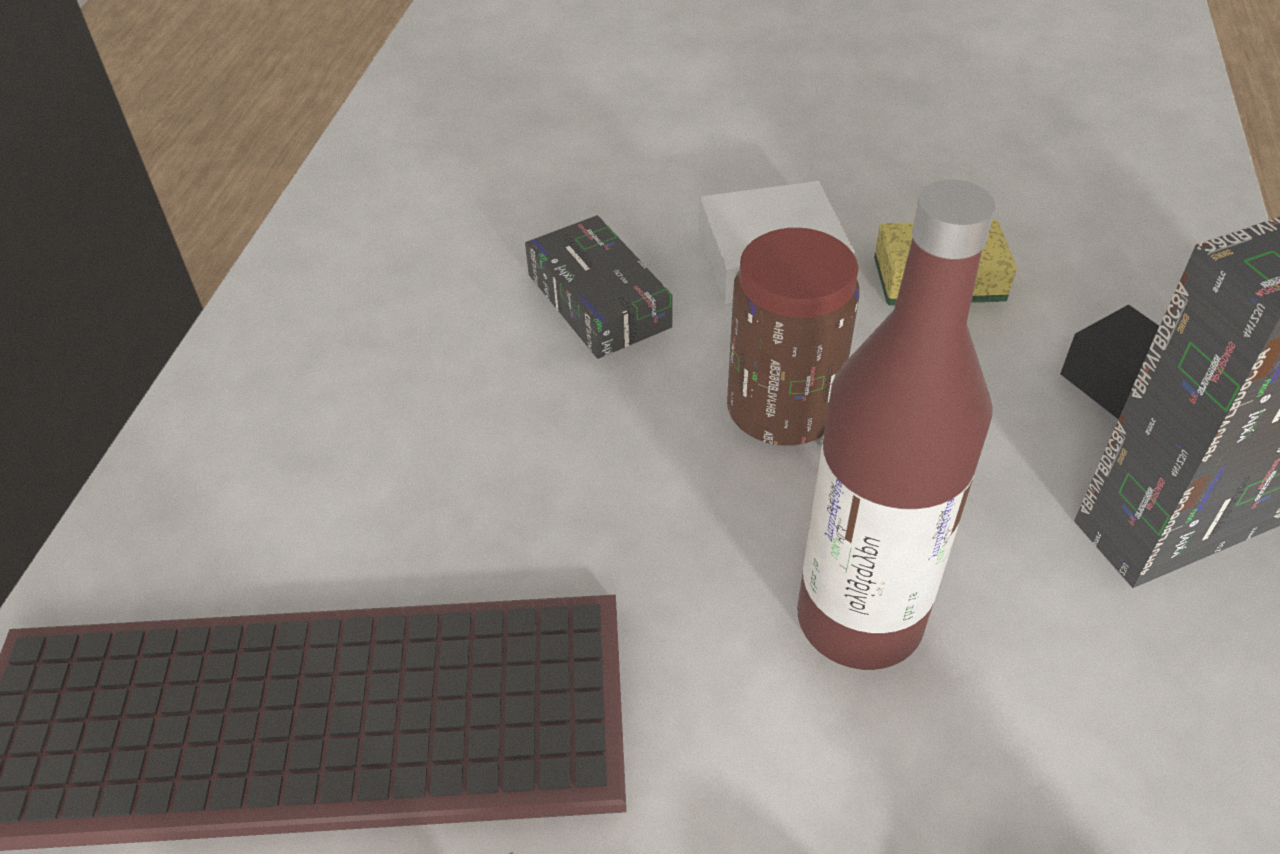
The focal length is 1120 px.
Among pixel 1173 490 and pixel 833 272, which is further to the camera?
pixel 833 272

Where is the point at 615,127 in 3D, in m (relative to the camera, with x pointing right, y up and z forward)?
(-0.022, 0.273, 1.025)

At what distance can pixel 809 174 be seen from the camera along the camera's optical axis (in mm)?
971

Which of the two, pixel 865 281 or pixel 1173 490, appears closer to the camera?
pixel 1173 490

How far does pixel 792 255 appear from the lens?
692mm

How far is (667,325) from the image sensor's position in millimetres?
838

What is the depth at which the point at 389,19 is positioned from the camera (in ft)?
10.115

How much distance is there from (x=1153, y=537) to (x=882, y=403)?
24.6cm

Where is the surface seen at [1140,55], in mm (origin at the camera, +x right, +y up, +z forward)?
(486, 361, 1092)

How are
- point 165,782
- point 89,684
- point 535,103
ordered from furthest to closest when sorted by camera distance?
point 535,103 > point 89,684 > point 165,782

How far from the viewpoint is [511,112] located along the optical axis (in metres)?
1.045

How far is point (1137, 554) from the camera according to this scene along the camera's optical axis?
666mm

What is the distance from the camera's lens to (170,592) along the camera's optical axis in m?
0.692

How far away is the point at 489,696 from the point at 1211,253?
0.437m

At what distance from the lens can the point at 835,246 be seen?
69.7 centimetres

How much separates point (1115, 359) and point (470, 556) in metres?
0.447

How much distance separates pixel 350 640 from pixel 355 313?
0.998 feet
